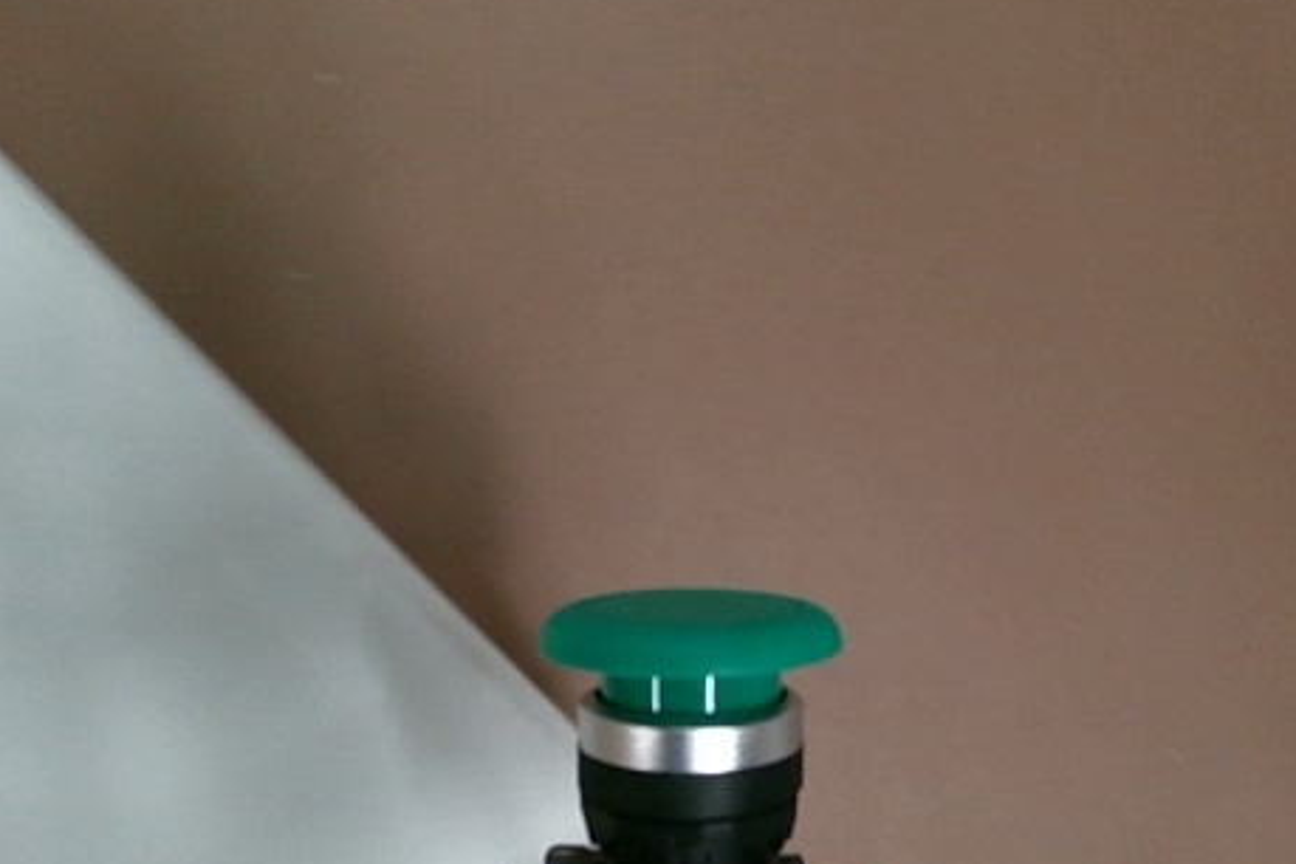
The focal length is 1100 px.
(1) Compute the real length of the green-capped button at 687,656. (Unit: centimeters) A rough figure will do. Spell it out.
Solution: Four centimetres
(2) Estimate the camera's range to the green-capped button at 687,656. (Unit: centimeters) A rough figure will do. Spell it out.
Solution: Thirteen centimetres
